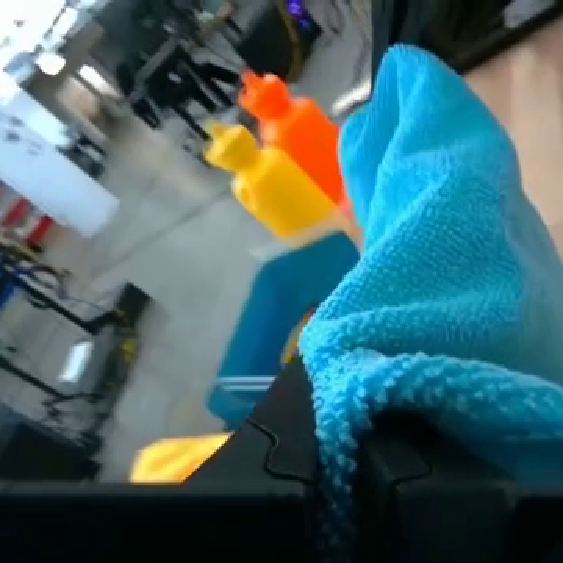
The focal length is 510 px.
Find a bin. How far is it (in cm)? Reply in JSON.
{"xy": [263, 329], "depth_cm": 53.7}
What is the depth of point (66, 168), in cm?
486.6
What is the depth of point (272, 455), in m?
0.064
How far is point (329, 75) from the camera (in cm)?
375.3
